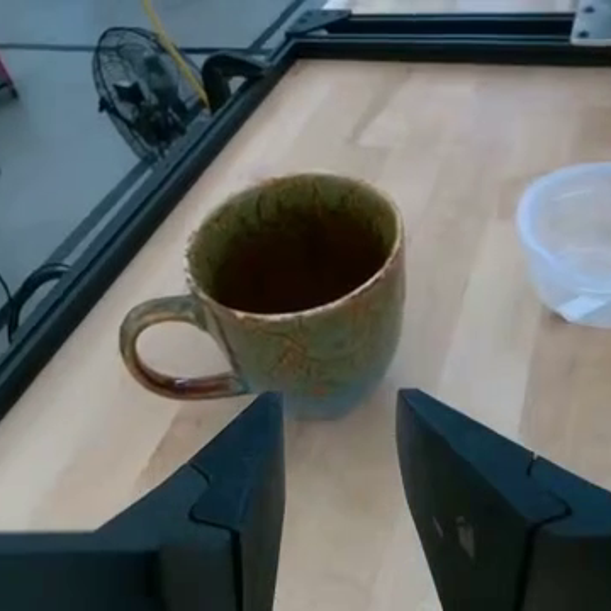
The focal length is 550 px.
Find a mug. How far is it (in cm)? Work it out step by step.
Location: (267, 236)
Edges: (252, 391), (282, 176)
Size in pixels = √((282 − 252)² + (391 − 176)²) = 217 px
Physical size ≈ 11.0 cm
Distance from the camera = focal length × physical size ÷ size in pixels = 550 × 11.0 ÷ 217 = 27.9 cm
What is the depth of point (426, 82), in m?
0.536
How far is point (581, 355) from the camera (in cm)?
31.1
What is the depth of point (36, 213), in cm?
203.8
